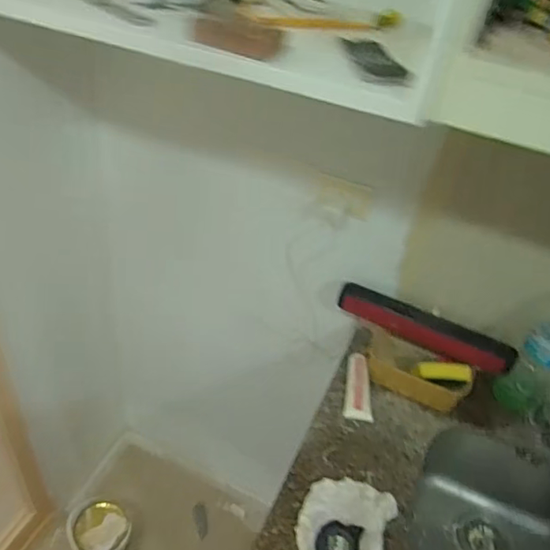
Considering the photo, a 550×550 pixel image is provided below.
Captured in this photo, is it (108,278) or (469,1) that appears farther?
(108,278)

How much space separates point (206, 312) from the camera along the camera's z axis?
67.92 inches

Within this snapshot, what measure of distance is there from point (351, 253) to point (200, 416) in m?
1.006

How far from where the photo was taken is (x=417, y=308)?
1.090 meters

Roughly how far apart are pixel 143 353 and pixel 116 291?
24.5cm

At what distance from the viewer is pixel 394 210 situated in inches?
42.22

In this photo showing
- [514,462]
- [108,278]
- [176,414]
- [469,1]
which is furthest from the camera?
[176,414]

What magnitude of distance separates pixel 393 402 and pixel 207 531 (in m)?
1.037

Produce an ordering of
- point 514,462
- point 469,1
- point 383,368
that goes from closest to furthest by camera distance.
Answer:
point 469,1 < point 383,368 < point 514,462

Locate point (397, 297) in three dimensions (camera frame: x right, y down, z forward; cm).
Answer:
(24.9, 4.9, 109.6)

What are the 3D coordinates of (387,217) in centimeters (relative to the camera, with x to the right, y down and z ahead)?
(22.8, -11.6, 109.5)

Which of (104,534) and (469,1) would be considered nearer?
(469,1)

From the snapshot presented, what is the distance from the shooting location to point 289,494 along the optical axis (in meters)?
0.867

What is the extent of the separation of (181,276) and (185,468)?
694 millimetres

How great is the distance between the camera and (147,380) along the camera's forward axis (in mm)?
1799

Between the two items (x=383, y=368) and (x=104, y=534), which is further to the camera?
(x=104, y=534)

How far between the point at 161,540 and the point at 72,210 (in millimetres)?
1129

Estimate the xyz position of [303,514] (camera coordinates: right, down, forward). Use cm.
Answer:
(4.5, 38.7, 83.8)

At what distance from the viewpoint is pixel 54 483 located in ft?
5.516

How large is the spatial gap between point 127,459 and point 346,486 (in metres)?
1.179

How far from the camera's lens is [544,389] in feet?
3.350

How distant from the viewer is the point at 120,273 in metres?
1.629

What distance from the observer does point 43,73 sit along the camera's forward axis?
1.184 metres
